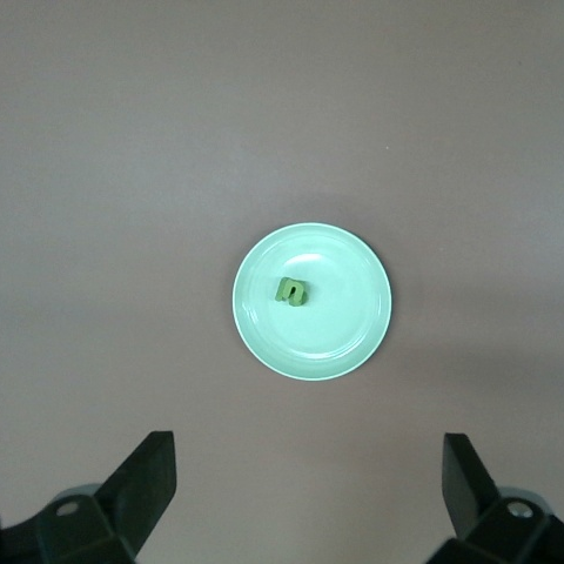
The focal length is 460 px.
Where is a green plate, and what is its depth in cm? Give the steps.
Position in the image: (319, 340)
Opposite edges: (233, 301), (390, 301)
Apparent span = 390 - 233 = 157 px
Real span ~ 19.9 cm
Distance = focal length * real span / apparent span = 460 * 19.9 / 157 = 58.3 cm
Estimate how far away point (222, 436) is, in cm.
62.2
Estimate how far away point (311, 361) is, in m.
0.59
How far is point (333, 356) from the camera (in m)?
0.59
